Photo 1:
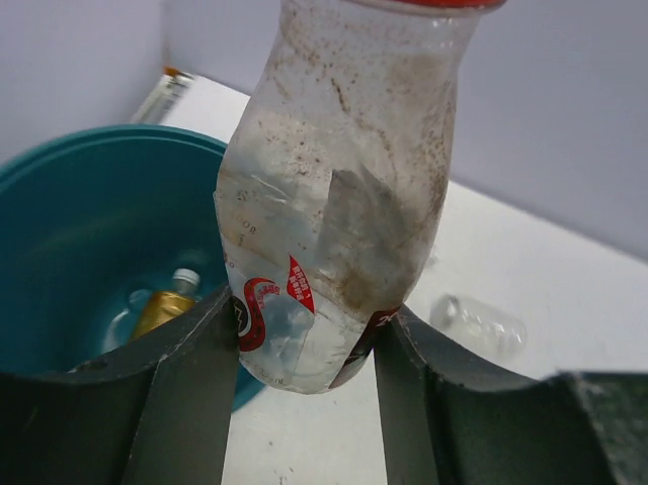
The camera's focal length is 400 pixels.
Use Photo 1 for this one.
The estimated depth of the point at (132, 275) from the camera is 48.6 centimetres.
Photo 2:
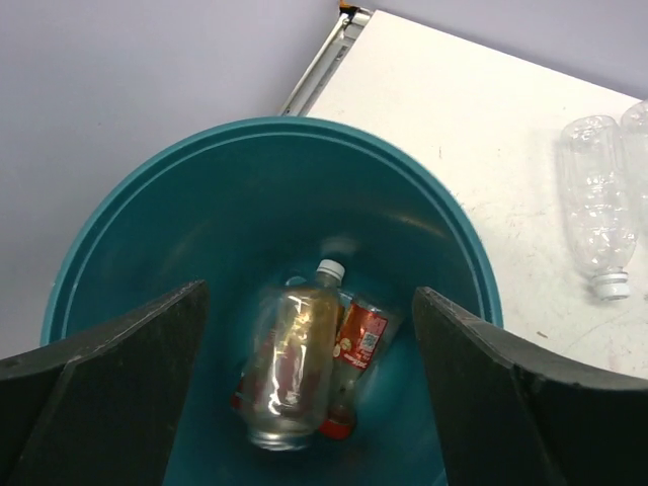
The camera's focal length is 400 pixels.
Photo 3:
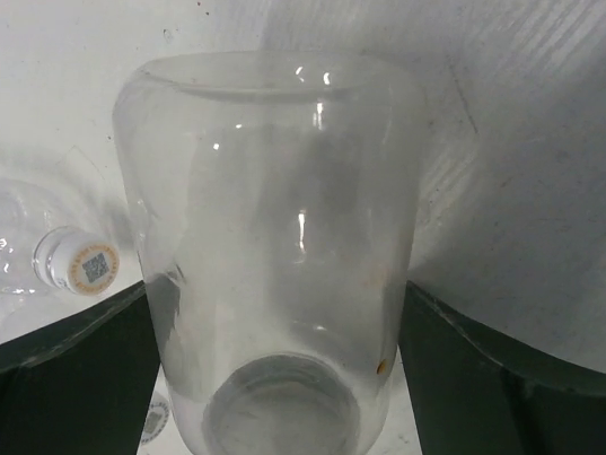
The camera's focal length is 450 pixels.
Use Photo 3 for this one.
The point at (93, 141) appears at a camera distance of 21.9 centimetres.
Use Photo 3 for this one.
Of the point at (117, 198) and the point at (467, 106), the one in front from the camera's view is the point at (467, 106).
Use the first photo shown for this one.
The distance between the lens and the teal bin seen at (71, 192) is 33.9 centimetres.
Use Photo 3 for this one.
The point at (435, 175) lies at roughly 12.9 centimetres from the camera.
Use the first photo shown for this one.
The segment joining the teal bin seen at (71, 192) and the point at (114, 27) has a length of 33.2 centimetres.
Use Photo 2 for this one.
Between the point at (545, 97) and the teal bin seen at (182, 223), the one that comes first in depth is the teal bin seen at (182, 223).
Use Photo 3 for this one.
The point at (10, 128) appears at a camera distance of 26.1 centimetres.
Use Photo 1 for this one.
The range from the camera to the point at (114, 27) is 54.0 centimetres.
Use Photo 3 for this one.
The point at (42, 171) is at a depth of 26.1 centimetres.
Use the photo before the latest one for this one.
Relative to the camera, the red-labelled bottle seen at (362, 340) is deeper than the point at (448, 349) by 29.7 centimetres.
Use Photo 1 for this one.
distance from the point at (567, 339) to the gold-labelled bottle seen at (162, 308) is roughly 64.9 centimetres
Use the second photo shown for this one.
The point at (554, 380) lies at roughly 6.3 centimetres from the camera.
